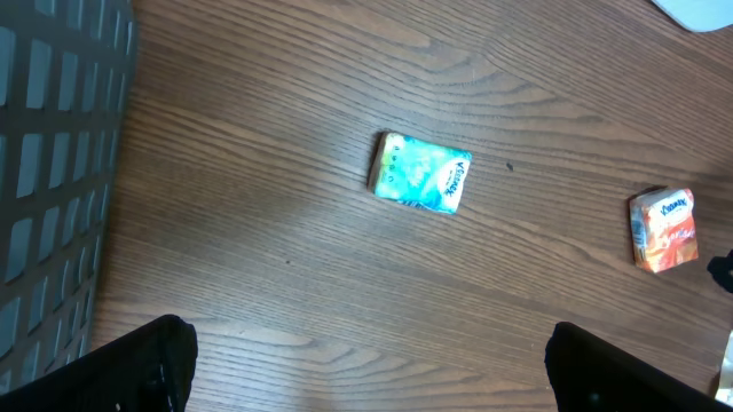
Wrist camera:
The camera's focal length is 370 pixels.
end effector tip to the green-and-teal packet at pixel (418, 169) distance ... 216 mm
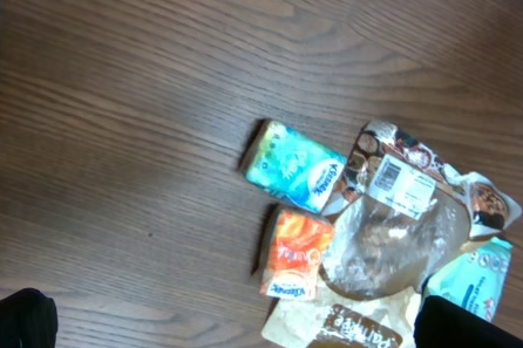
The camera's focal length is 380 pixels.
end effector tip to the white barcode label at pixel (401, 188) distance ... 273 mm
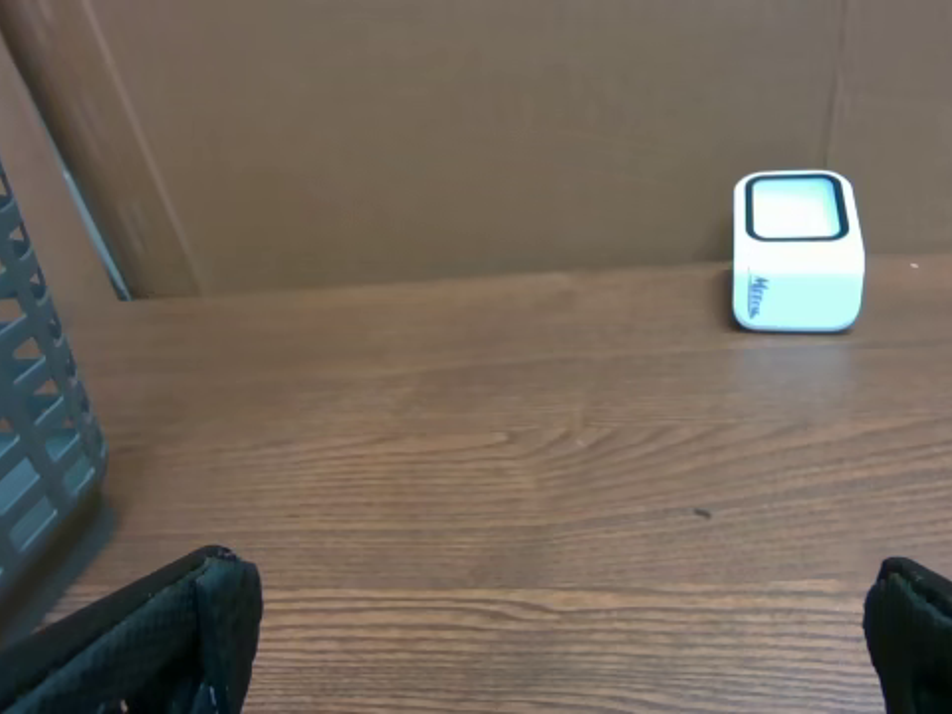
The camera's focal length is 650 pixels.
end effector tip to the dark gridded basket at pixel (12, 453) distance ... 299 mm
